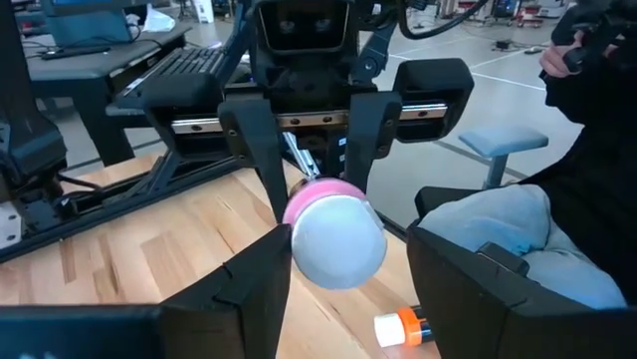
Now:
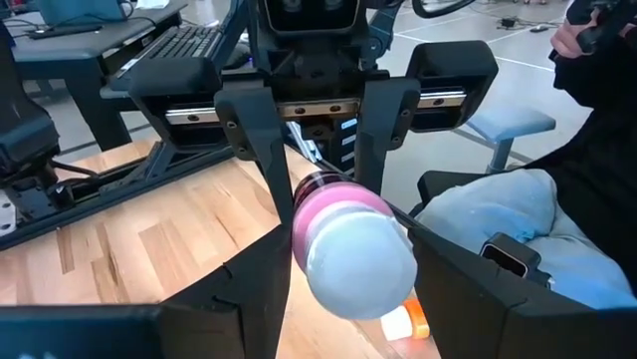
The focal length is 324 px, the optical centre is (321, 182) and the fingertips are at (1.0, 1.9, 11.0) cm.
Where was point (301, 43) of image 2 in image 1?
[296, 61]
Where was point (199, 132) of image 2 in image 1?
[203, 141]
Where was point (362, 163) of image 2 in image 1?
[350, 166]
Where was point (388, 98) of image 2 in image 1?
[372, 109]
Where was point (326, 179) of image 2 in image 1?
[317, 177]
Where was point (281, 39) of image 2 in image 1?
[277, 57]
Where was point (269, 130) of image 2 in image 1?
[267, 137]
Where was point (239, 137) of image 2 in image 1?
[239, 144]
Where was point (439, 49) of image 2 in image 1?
[420, 66]
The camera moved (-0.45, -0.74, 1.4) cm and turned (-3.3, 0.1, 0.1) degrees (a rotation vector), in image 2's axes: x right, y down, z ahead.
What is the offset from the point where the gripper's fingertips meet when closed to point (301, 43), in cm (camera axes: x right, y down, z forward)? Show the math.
Match in image 1: (296, 61)
Lens distortion: small
Without the rotation = (296, 61) rotated by (3.3, -0.1, -0.1) degrees = (295, 39)
Parallax in x = 295 − 301 = -6 px, too small to triangulate
Depth by eye ≈ 16.5 cm
Right of the camera = (x − centre x) × depth / focal length = (301 − 321) × 16.5 / 324 = -1.0 cm
Down from the camera = (y − centre y) × depth / focal length = (43 − 182) × 16.5 / 324 = -7.1 cm
From the fingertips = (right, down, depth) − fingertips = (-1.0, -7.1, 16.5) − (1.0, 1.9, 11.0) = (-2.0, -9.0, 5.5) cm
Would the fingertips close on that exact spot? no
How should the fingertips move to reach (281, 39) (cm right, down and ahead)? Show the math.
Match in image 1: (277, 57)
Lens distortion: small
Without the rotation = (277, 57) rotated by (3.3, -0.1, -0.1) degrees = (275, 35)
Parallax in x = 275 − 281 = -6 px, too small to triangulate
Depth by eye ≈ 16.4 cm
Right of the camera = (x − centre x) × depth / focal length = (281 − 321) × 16.4 / 324 = -2.0 cm
Down from the camera = (y − centre y) × depth / focal length = (39 − 182) × 16.4 / 324 = -7.2 cm
From the fingertips = (right, down, depth) − fingertips = (-2.0, -7.2, 16.4) − (1.0, 1.9, 11.0) = (-3.0, -9.1, 5.4) cm
Would the fingertips close on that exact spot? no
